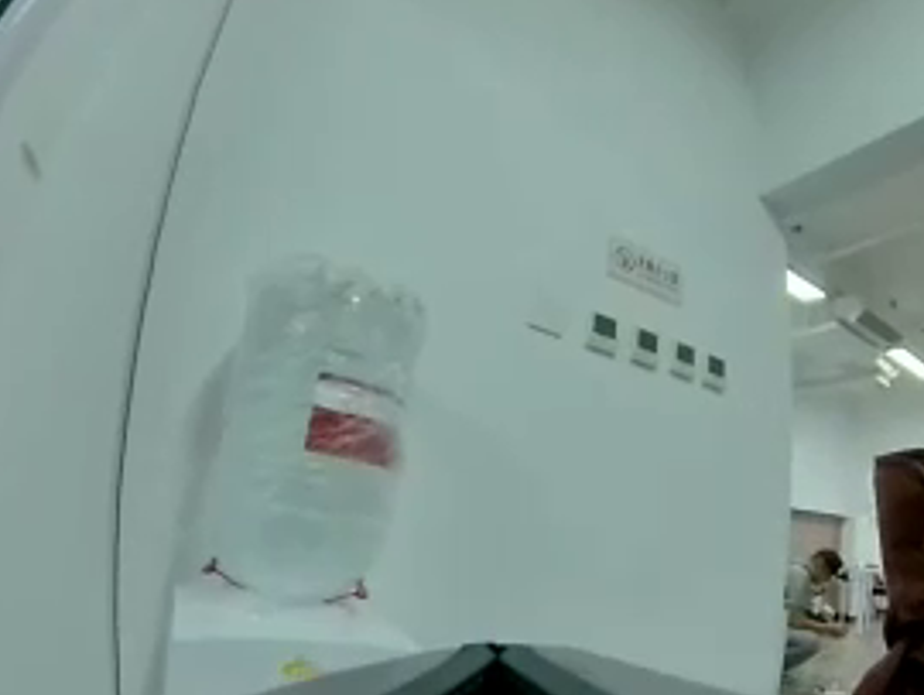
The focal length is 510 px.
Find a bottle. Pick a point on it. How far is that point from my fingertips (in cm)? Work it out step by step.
Where the fingertips would meet: at (524, 637), depth: about 11.0 cm
Bottle: at (316, 392), depth: about 60.7 cm
Ahead = object depth - fingertip depth = 60.7 - 11.0 = 49.7 cm
Right of the fingertips: about -21.7 cm
Down from the fingertips: about -6.3 cm
Distance = sqrt(ahead^2 + right^2 + down^2) = sqrt(49.7^2 + (-21.7)^2 + (-6.3)^2) = 54.6 cm
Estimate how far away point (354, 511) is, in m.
0.61
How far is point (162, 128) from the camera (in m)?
0.76
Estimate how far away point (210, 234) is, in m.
0.78
